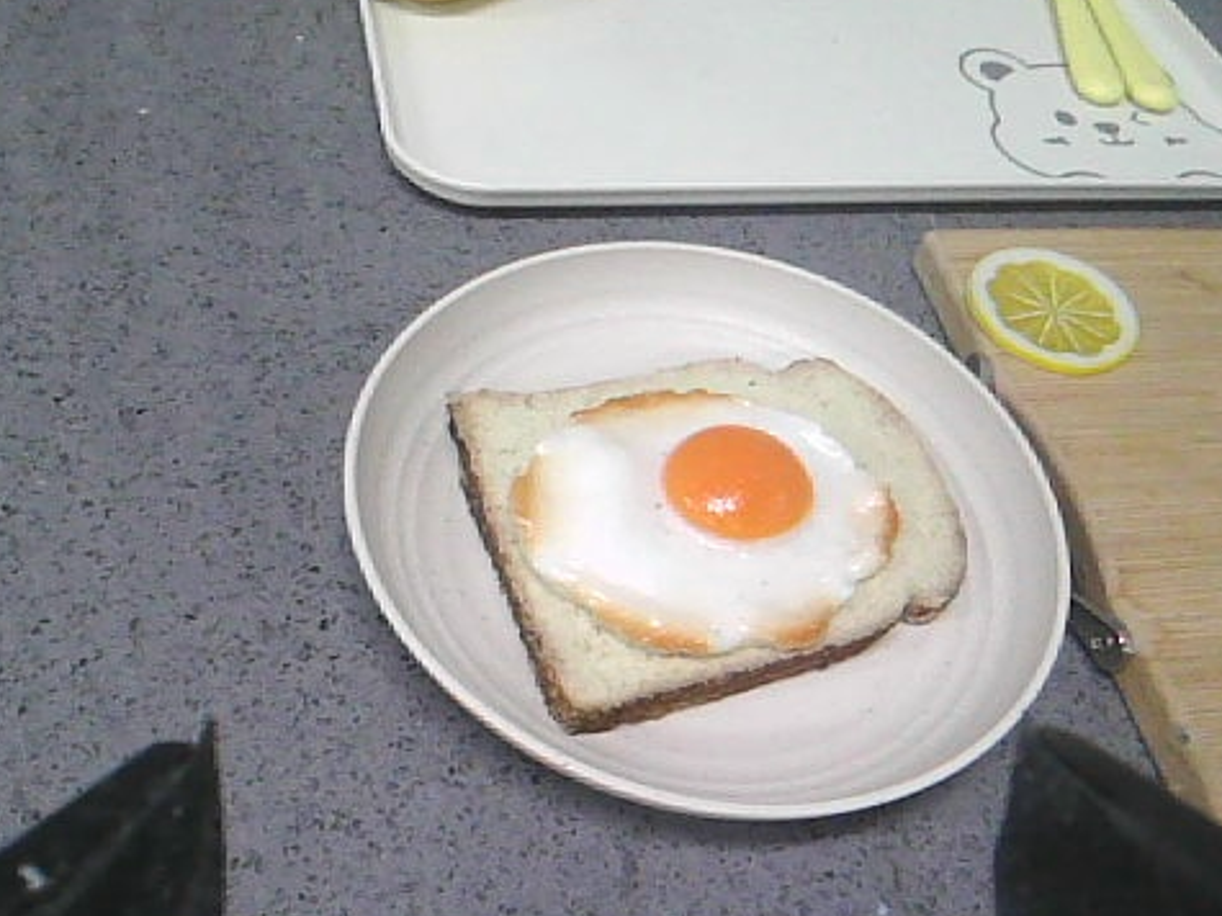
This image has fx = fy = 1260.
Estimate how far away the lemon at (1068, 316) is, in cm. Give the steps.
Physical size ~ 5.9 cm
Edge pixels: (972, 268), (1133, 349)
Size in the image = sqrt((1133 - 972)**2 + (349 - 268)**2) = 180 px
Depth = focal length * physical size / size in the image = 1260 * 5.9 / 180 = 41.3 cm
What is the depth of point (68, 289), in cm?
38.7
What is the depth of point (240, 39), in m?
0.482
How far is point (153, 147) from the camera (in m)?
0.435
